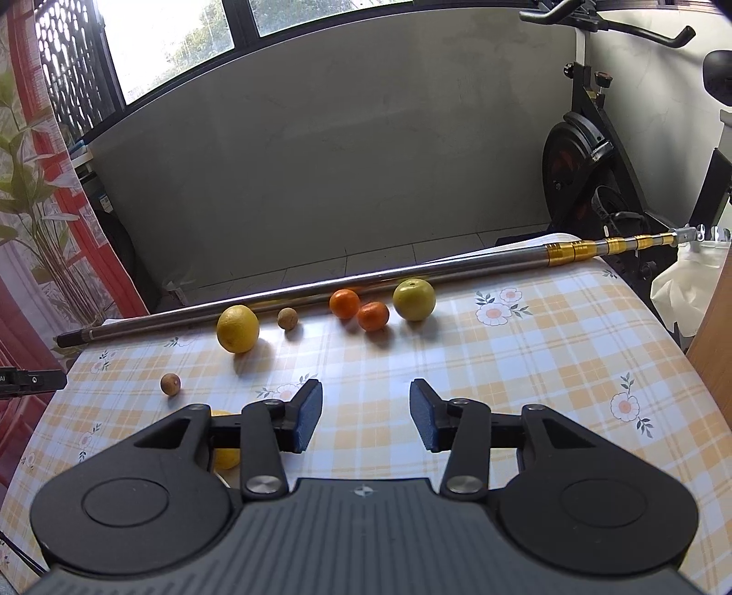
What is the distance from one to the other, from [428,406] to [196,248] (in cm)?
169.3

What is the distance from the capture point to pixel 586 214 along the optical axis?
89.9cm

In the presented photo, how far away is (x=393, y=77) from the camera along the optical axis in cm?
107.4

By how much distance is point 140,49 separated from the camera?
1040mm

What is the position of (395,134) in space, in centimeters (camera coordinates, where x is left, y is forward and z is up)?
(-12.3, 121.2, 65.0)

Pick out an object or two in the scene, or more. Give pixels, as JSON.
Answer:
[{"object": "wooden panel", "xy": [714, 338]}]

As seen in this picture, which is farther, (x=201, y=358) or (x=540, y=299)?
(x=201, y=358)

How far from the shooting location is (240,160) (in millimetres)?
1284

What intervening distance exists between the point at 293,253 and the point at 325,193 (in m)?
0.333

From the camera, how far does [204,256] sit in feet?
5.127

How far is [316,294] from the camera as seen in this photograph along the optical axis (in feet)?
1.470

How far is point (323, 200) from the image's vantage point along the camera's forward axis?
1.395 meters

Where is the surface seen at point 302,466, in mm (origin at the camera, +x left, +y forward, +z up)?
(53, 270, -142)

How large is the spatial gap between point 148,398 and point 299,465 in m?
0.255

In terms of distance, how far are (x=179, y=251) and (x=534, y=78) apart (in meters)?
1.803

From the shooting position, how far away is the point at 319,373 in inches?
14.02

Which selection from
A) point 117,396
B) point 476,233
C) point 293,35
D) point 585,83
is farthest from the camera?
point 476,233
